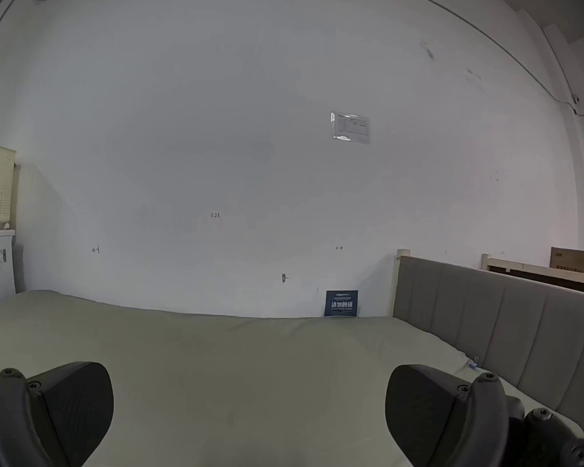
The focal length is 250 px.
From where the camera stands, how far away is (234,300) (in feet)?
3.620

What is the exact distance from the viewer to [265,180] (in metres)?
1.132

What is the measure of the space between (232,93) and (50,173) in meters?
1.136

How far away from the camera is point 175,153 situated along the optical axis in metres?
1.047

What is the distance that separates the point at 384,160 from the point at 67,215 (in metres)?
1.746

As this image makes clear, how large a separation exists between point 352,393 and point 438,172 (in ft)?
4.398

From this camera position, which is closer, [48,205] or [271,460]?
[271,460]

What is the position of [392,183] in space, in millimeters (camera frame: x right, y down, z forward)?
(552, -272, 1263)

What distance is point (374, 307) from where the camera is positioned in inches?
49.02

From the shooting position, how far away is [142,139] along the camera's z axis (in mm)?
1011

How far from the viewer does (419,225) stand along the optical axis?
1.298m

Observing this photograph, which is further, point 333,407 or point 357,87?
point 357,87

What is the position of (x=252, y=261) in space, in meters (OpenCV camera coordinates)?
(-0.181, 0.130, 1.122)

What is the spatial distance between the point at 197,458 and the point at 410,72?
6.565ft

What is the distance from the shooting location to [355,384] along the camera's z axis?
56.5cm

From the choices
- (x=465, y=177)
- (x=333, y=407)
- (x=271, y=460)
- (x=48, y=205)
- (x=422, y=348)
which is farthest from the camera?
(x=465, y=177)

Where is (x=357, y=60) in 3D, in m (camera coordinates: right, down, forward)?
(0.431, -1.030, 1.224)

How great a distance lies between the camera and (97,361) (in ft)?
1.537

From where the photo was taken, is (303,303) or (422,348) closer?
(422,348)

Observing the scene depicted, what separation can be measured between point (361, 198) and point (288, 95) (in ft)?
2.103

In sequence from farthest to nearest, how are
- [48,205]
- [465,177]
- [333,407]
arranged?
[465,177] > [48,205] > [333,407]

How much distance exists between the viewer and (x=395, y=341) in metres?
0.825

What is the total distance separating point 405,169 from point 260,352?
118.7 centimetres
